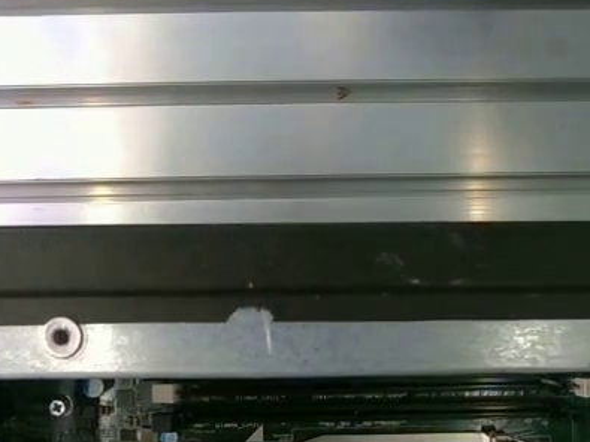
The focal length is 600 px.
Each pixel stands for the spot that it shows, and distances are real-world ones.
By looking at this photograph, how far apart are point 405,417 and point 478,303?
0.16 m

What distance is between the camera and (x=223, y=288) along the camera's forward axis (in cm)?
7.0

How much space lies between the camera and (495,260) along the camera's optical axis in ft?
0.24

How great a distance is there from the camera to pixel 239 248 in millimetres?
71

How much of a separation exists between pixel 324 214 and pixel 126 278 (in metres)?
0.19

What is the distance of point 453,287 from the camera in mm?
72

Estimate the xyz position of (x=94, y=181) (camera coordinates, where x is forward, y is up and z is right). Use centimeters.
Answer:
(24.8, 1.7, -8.5)

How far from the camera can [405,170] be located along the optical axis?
0.845ft

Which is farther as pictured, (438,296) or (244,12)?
(244,12)

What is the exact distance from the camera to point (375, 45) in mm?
258

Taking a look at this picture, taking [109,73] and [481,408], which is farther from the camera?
[109,73]

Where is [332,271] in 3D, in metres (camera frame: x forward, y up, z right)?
(0.071, -0.006, 0.004)

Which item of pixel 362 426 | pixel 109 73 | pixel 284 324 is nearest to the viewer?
pixel 284 324

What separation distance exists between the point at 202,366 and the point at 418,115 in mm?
208

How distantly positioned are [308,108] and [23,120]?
4.76 inches

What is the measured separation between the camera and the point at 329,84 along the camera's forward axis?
0.26m

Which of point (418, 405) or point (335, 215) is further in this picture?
point (335, 215)

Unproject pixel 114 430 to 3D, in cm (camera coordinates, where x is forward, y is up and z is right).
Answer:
(21.0, -7.7, -6.6)

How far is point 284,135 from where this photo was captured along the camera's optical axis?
25.4 cm

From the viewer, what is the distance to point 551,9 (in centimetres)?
26.5

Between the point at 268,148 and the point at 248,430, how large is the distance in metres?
0.12

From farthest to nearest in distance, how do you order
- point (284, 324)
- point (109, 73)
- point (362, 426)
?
1. point (109, 73)
2. point (362, 426)
3. point (284, 324)
